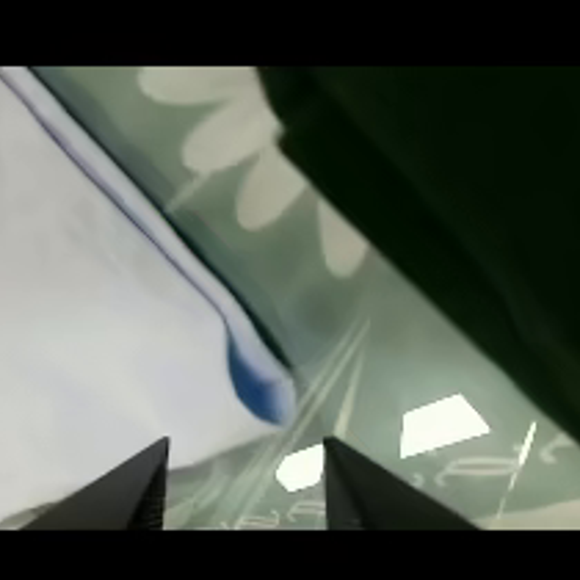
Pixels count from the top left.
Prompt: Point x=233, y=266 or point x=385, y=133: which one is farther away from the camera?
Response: Point x=233, y=266

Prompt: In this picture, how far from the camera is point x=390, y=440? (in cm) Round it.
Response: 22 cm

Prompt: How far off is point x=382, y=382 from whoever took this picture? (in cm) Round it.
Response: 20 cm

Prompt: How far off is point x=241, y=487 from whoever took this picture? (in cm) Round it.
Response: 27 cm

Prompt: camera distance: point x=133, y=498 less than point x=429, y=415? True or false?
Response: True

